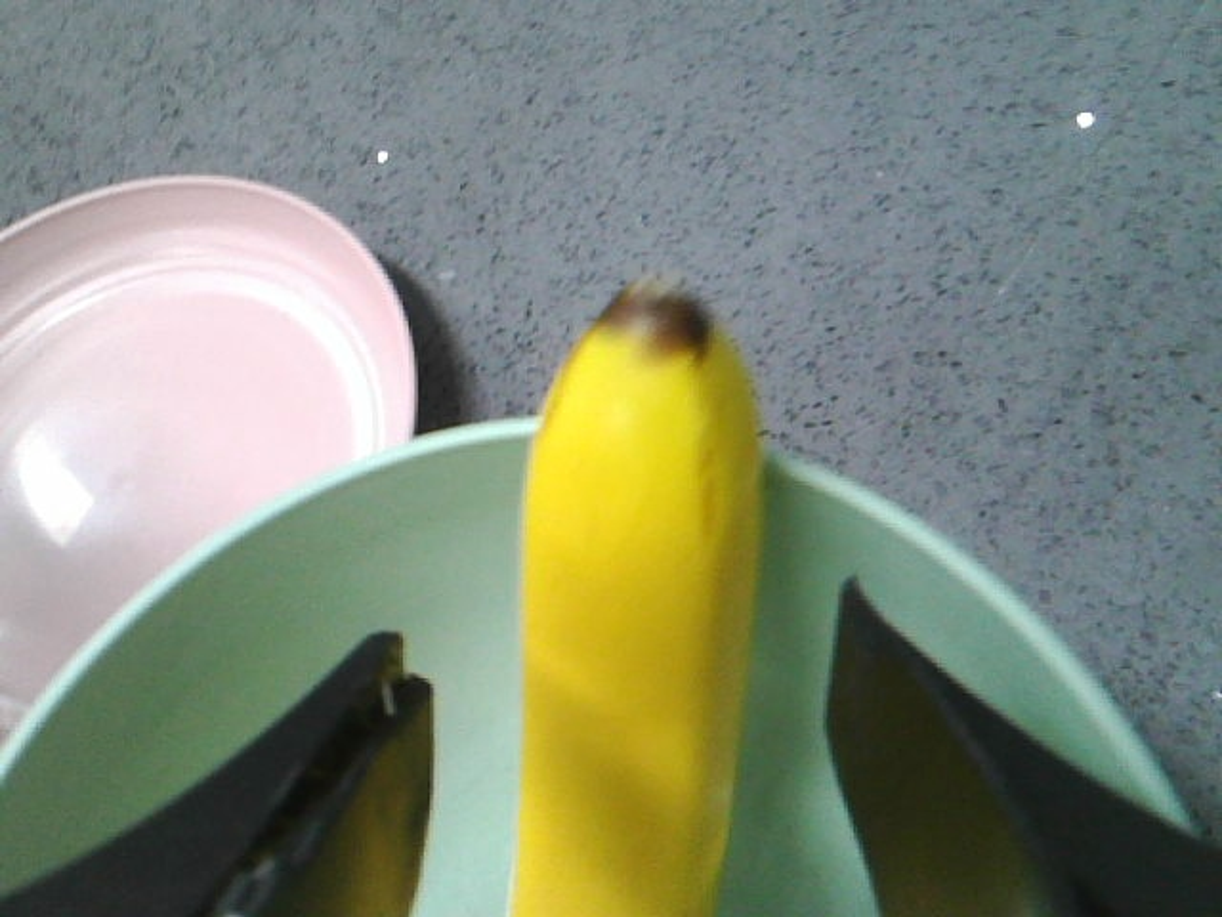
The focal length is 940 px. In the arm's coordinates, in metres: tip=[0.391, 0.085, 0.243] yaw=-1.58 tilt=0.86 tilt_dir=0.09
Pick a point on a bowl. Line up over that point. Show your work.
Bowl: at (231, 633)
Where the gripper would land: (656, 753)
Error right in the picture ≈ -0.083 m
Error up in the picture ≈ 0.028 m
Picture right, in the arm's axes = (cos(yaw), sin(yaw)) = (cos(-1.58), sin(-1.58)) = (-0.009, -1.000)
Picture up, in the arm's axes = (-sin(yaw), cos(yaw)) = (1.000, -0.009)
Move = error right × picture right + error up × picture up = -0.083 × (-0.009, -1.000) + 0.028 × (1.000, -0.009) = (0.029, 0.083) m
Target = tip + move = (0.391, 0.085) + (0.029, 0.083) = (0.420, 0.168) m
Length of the move = √(0.029² + 0.083²) = 0.088 m
Lined up to begin with (within 0.02 m)? 0.088 ≥ 0.02, so no
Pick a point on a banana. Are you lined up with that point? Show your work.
Banana: at (640, 575)
Where the gripper would land: (656, 753)
Error right in the picture ≈ 0.001 m
Error up in the picture ≈ 0.021 m
Picture right, in the arm's axes = (cos(yaw), sin(yaw)) = (cos(-1.58), sin(-1.58)) = (-0.009, -1.000)
Picture up, in the arm's axes = (-sin(yaw), cos(yaw)) = (1.000, -0.009)
Move = error right × picture right + error up × picture up = 0.001 × (-0.009, -1.000) + 0.021 × (1.000, -0.009) = (0.021, -0.001) m
Target = tip + move = (0.391, 0.085) + (0.021, -0.001) = (0.412, 0.084) m
Length of the move = √(0.021² + (-0.001)²) = 0.021 m
Lined up (within 0.02 m)? 0.021 ≥ 0.02, so no
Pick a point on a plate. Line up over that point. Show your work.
Plate: at (174, 365)
Where the gripper would land: (656, 753)
Error right in the picture ≈ -0.161 m
Error up in the picture ≈ 0.144 m
Picture right, in the arm's axes = (cos(yaw), sin(yaw)) = (cos(-1.58), sin(-1.58)) = (-0.009, -1.000)
Picture up, in the arm's axes = (-sin(yaw), cos(yaw)) = (1.000, -0.009)
Move = error right × picture right + error up × picture up = -0.161 × (-0.009, -1.000) + 0.144 × (1.000, -0.009) = (0.145, 0.160) m
Target = tip + move = (0.391, 0.085) + (0.145, 0.160) = (0.536, 0.245) m
Length of the move = √(0.145² + 0.160²) = 0.216 m
Lined up to begin with (within 0.02 m)? 0.216 ≥ 0.02, so no
